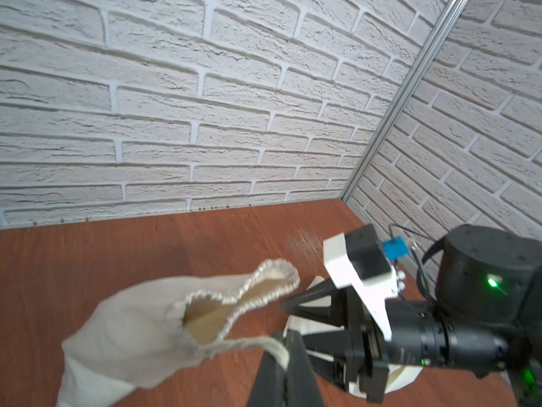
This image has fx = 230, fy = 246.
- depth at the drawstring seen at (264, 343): 8.3 centimeters
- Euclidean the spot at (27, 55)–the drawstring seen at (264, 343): 47.2 centimeters
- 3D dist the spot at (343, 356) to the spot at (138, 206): 52.0 centimeters
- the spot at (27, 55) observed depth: 33.4 centimeters
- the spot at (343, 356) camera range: 19.4 centimeters
